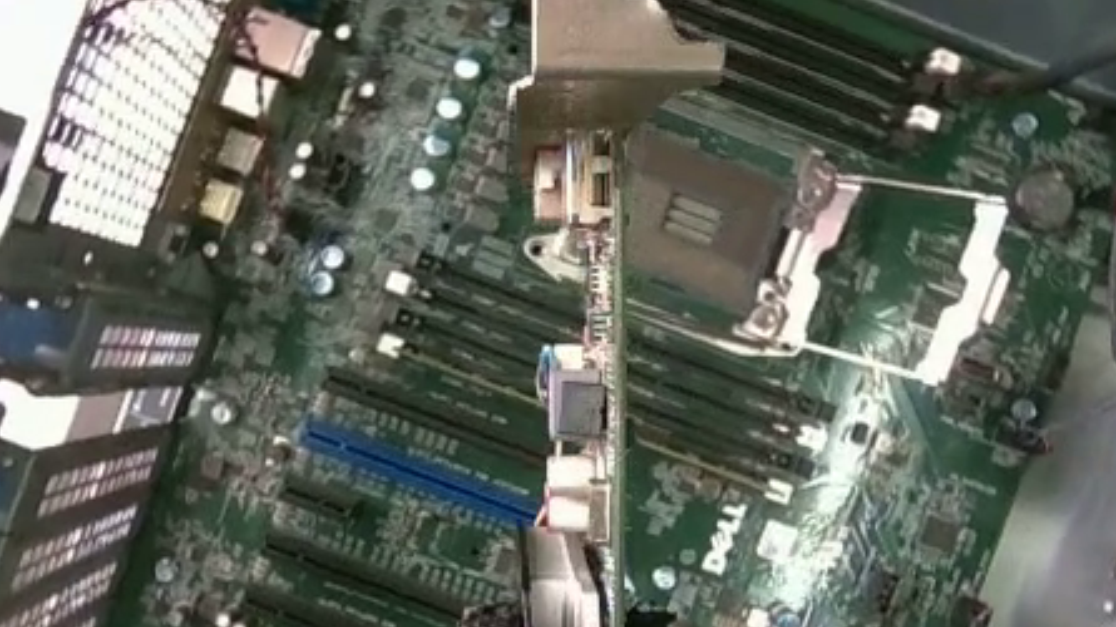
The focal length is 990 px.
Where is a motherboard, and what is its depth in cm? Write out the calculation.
Location: (831, 440)
Endpoints: (212, 260), (1007, 508)
Apparent size = √((1007 - 212)² + (508 - 260)²) = 833 px
Real size ≈ 29.2 cm
Distance = focal length · real size / apparent size = 990 · 29.2 / 833 = 34.7 cm
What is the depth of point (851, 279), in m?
0.345
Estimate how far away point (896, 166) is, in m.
0.346
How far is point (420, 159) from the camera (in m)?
0.343
